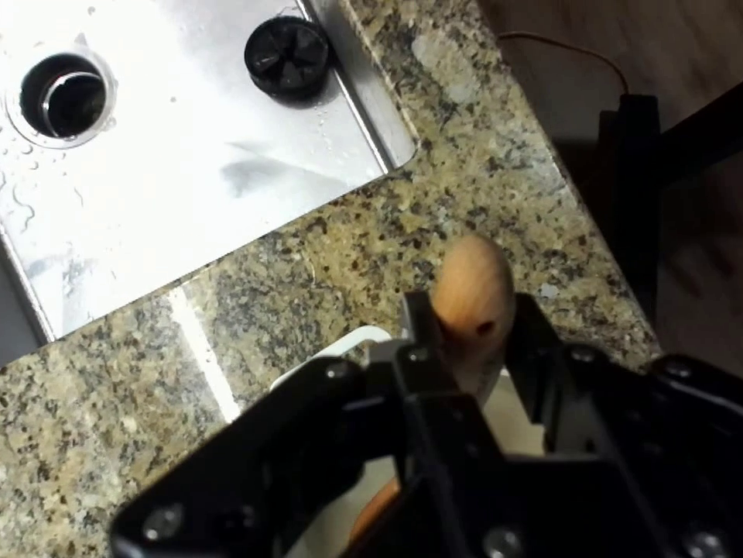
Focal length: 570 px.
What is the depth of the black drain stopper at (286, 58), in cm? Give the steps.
Actual size ≈ 8.4 cm
Endpoints: (244, 58), (329, 58)
Size in pixels = 329 - 244 = 85 px
Distance = focal length · actual size / size in pixels = 570 · 8.4 / 85 = 56.3 cm
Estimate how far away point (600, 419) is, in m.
0.102
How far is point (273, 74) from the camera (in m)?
0.563
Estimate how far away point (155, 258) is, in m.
0.583
